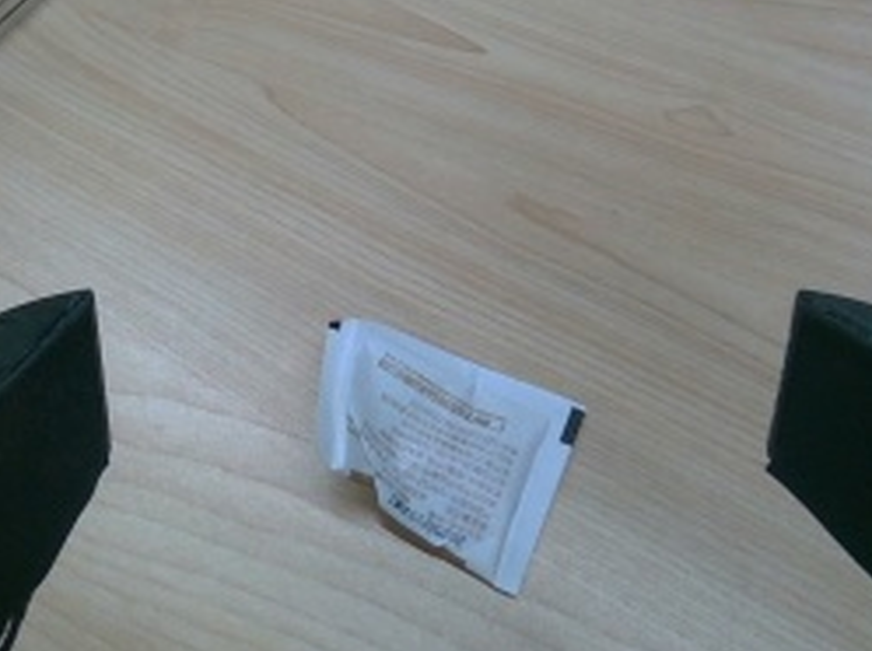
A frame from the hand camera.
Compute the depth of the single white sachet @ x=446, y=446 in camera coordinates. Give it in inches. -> That's 7.2 in.
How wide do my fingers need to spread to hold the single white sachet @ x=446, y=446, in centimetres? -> 6.0 cm
